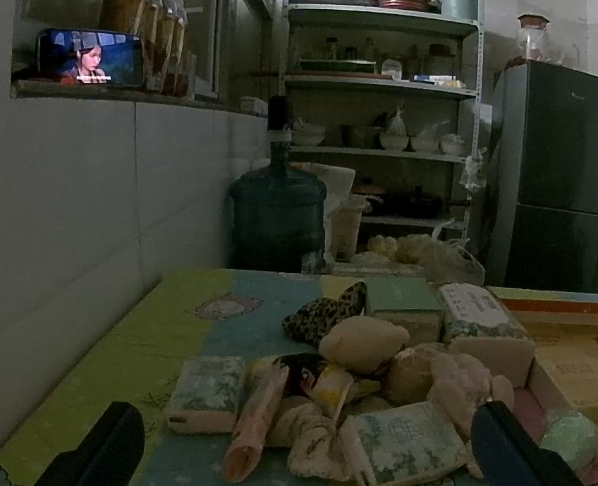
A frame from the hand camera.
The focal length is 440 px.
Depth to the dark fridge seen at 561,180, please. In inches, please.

The dark fridge seen at 561,180 sits about 73.3in away.

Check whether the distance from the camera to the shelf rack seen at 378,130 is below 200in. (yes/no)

yes

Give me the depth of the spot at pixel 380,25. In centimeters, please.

Roughly 213.0cm.

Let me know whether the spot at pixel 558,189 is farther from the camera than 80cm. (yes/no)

yes

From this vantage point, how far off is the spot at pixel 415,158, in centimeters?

Estimated at 208.9cm.

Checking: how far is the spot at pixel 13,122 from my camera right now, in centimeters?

Approximately 29.3cm.

